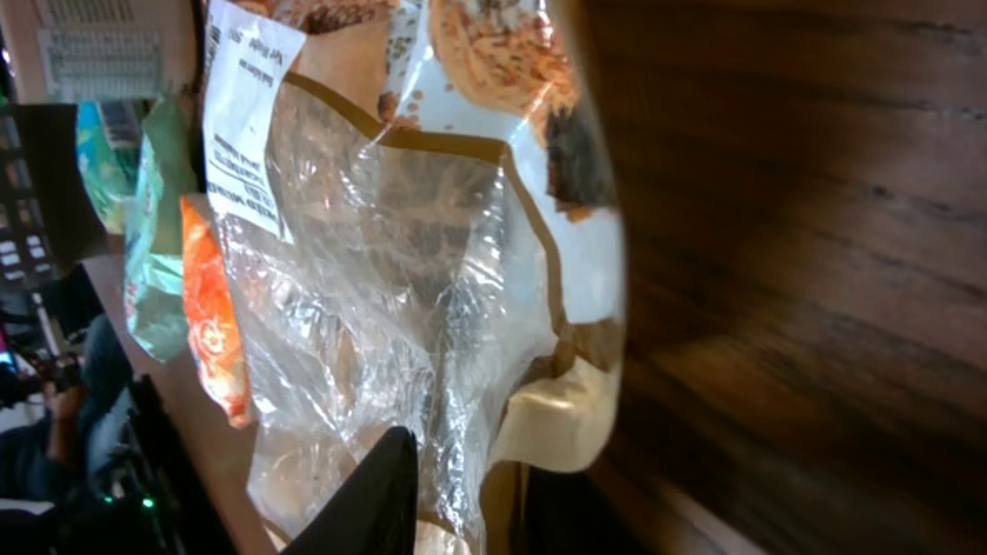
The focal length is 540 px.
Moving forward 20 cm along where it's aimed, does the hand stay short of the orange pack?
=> no
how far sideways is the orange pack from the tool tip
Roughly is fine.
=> 9 cm left
